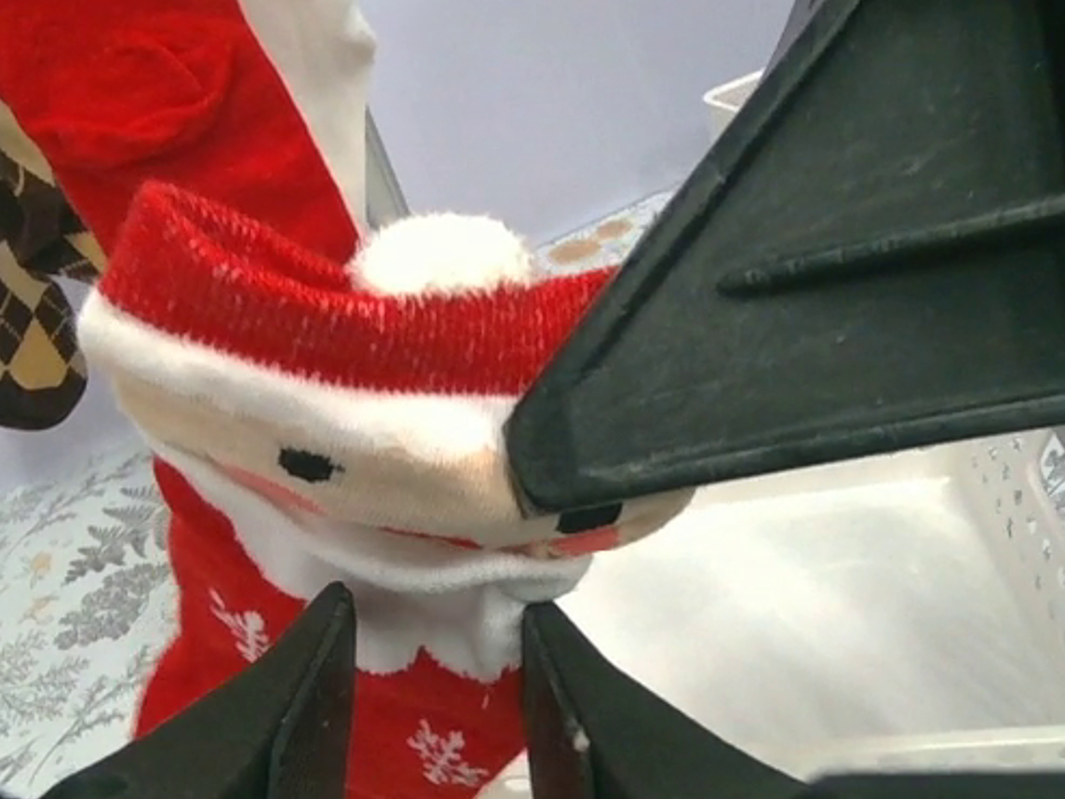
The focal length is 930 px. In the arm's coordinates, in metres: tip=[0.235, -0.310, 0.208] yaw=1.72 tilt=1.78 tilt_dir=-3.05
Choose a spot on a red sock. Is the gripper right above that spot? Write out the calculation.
Red sock: at (115, 50)
Spot straight below the gripper: (440, 608)
Error right in the picture ≈ -0.082 m
Error up in the picture ≈ 0.181 m
Picture right, in the arm's axes = (cos(yaw), sin(yaw)) = (cos(1.72), sin(1.72)) = (-0.149, 0.989)
Picture up, in the arm's axes = (-sin(yaw), cos(yaw)) = (-0.989, -0.149)
Move = error right × picture right + error up × picture up = -0.082 × (-0.149, 0.989) + 0.181 × (-0.989, -0.149) = (-0.167, -0.108) m
Goal = tip + move = (0.235, -0.310) + (-0.167, -0.108) = (0.068, -0.418) m
Length of the move = √((-0.167)² + (-0.108)²) = 0.199 m
Lined up (within 0.02 m)? 0.199 ≥ 0.02, so no
